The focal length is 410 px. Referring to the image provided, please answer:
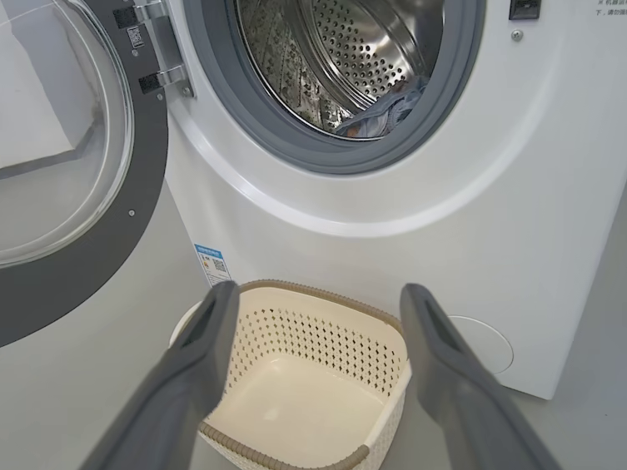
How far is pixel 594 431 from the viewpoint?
0.471 m

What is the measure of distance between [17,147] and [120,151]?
0.098 m

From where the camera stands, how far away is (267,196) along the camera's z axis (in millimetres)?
542

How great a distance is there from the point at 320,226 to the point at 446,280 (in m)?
0.163

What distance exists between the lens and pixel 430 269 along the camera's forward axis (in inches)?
18.10

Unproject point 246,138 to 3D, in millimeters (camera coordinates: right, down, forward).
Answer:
(-84, -120, 507)

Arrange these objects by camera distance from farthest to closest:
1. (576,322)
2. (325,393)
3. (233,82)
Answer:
(325,393)
(233,82)
(576,322)

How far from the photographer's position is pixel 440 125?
0.383 meters

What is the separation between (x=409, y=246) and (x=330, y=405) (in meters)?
0.251

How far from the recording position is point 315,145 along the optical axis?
488 mm

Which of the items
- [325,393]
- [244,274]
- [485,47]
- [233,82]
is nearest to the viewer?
[485,47]

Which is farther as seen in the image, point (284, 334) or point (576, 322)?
point (284, 334)

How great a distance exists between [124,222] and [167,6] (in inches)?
9.86

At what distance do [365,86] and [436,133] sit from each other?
0.363 meters

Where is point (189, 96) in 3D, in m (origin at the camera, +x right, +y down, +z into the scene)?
(-0.157, -0.174, 0.509)

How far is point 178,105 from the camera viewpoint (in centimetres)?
52.1

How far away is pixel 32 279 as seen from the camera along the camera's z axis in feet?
1.298

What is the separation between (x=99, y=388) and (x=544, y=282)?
2.069 ft

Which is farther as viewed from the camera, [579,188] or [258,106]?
[258,106]

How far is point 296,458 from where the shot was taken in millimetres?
498

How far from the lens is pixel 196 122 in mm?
530

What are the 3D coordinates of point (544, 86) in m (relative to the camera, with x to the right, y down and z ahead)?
(0.178, -0.115, 0.314)

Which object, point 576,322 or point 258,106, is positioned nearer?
point 576,322
